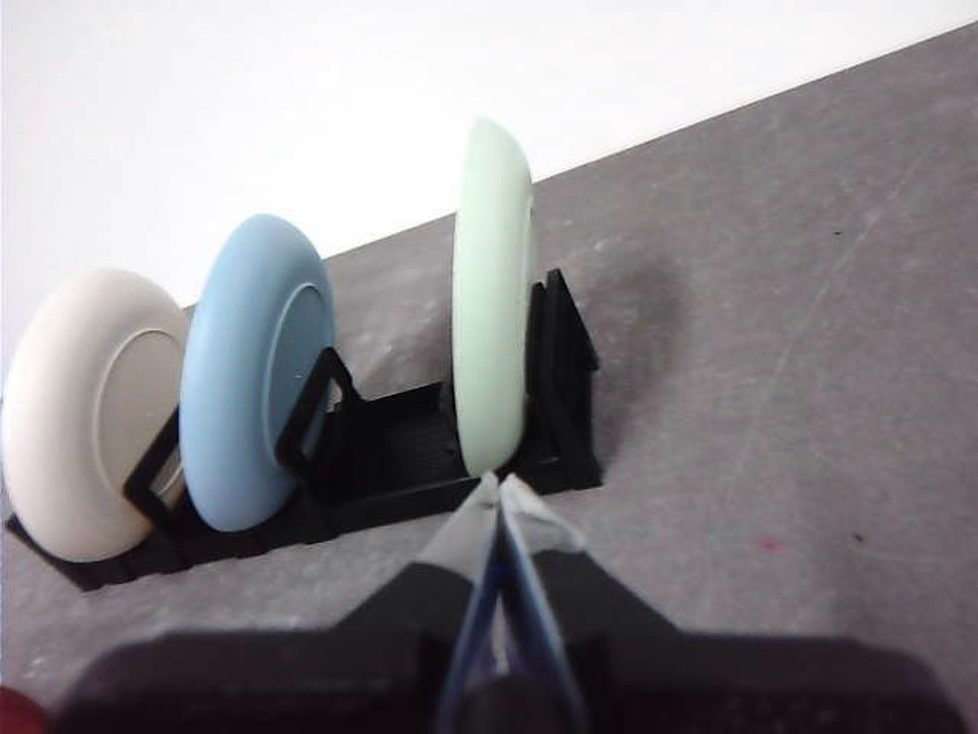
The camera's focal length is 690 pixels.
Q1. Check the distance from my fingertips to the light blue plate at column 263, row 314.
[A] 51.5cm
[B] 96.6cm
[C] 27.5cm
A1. [C]

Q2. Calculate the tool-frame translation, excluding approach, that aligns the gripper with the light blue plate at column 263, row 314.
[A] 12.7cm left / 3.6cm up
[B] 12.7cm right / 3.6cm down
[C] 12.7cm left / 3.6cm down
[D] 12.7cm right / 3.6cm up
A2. [C]

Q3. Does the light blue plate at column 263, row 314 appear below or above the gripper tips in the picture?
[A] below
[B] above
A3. [B]

